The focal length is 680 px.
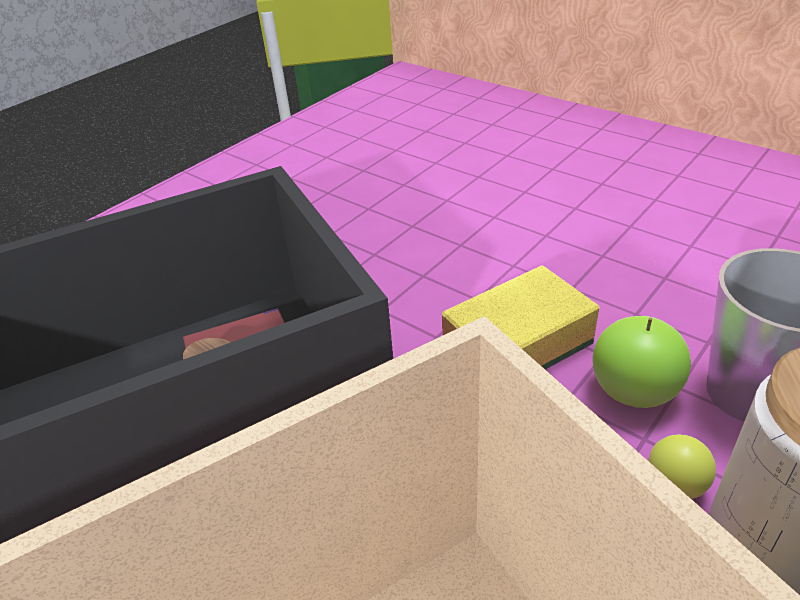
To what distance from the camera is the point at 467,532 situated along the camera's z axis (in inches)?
16.33

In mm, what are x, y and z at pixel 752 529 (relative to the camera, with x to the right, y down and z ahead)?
(189, 123, 364)

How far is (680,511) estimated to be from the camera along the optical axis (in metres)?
0.239

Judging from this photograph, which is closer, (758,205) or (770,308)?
(770,308)

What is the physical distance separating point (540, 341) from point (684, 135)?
0.449m

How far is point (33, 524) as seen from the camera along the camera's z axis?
1.279 feet

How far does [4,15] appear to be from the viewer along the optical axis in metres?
3.237

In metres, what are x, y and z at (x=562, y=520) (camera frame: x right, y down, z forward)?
(0.075, 0.102, 0.315)

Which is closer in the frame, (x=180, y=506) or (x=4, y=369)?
(x=180, y=506)

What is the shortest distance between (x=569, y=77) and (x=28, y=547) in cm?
82.5

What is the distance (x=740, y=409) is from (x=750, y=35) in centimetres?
45.9

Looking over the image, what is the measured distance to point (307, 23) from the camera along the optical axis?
1.646 metres

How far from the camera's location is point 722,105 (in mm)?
782

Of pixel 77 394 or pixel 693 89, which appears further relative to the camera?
pixel 693 89

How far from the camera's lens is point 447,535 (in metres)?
0.403

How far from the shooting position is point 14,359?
535mm

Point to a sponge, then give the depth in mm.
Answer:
(533, 315), 519 mm

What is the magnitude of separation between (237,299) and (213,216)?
0.285ft
